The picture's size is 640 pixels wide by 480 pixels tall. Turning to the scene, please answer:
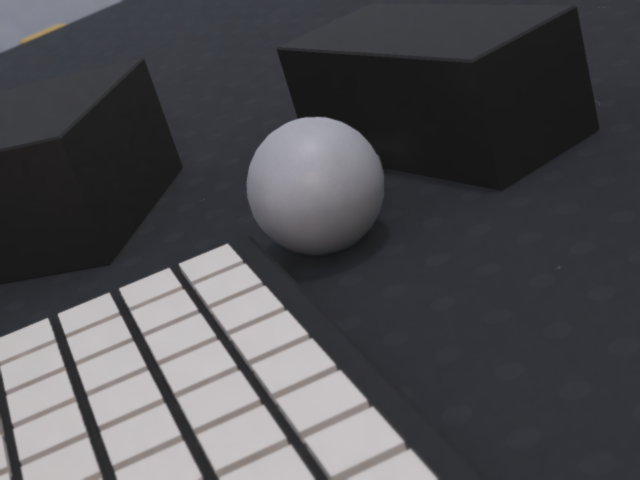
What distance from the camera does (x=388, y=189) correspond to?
38.0cm

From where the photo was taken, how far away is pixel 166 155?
0.450m

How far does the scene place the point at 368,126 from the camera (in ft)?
1.292

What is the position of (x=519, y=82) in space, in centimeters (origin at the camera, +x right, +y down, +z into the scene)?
(6.3, -5.0, 34.8)

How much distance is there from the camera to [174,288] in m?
0.313

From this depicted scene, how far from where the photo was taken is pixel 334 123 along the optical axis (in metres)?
0.333

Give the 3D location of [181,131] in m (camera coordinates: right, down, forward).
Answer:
(-0.065, -0.051, 0.515)

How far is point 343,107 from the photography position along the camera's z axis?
1.316ft

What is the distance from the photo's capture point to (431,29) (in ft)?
1.244

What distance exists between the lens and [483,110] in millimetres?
340

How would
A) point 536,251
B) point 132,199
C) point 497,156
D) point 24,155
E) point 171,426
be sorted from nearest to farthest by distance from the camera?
point 171,426 < point 536,251 < point 497,156 < point 24,155 < point 132,199

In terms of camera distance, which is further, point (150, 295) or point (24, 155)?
point (24, 155)

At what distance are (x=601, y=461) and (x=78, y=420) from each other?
4.74 inches

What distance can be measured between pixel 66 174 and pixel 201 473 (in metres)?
0.172

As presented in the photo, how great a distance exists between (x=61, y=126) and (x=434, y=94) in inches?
5.09

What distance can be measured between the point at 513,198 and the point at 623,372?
0.108 m

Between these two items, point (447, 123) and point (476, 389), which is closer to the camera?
point (476, 389)

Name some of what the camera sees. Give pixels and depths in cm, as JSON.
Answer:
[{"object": "ball", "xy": [315, 186], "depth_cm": 32.0}]
